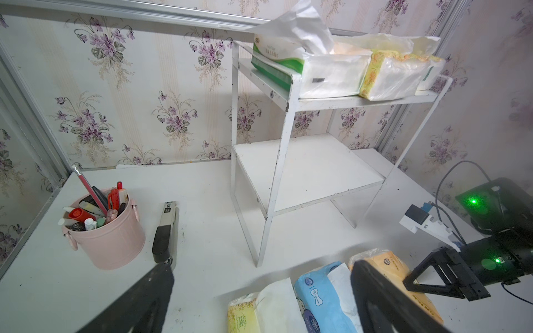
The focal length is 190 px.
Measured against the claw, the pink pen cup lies left.
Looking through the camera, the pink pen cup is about 13 inches away.
